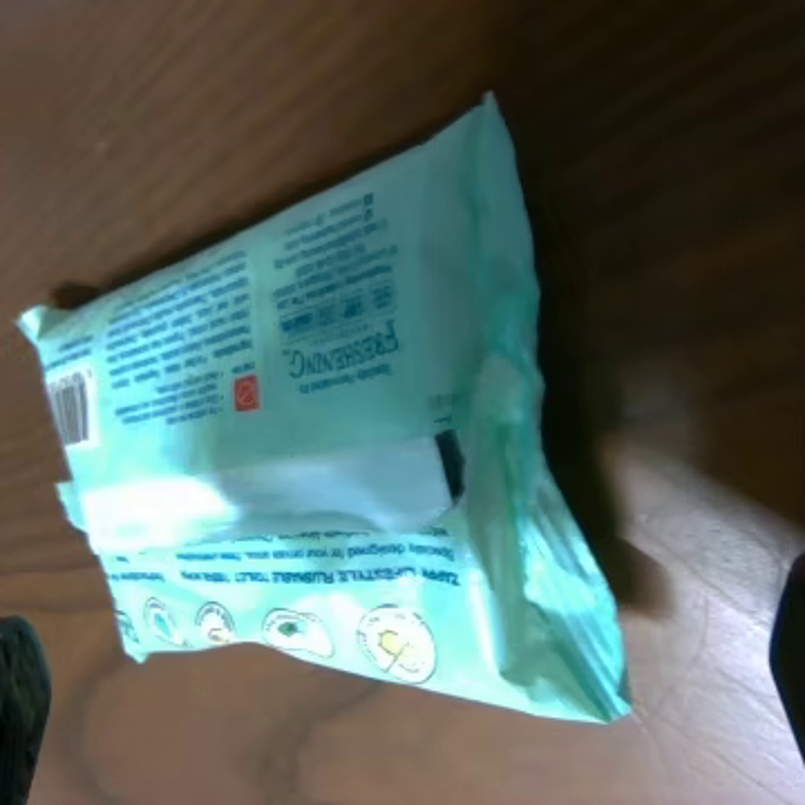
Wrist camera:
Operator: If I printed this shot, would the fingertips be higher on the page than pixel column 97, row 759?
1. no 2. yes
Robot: 2.
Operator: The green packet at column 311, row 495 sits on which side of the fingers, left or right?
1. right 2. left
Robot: 2.
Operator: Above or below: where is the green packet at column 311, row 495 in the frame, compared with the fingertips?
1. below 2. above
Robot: 2.
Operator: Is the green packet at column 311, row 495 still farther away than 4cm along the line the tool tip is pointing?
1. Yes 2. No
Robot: 2.
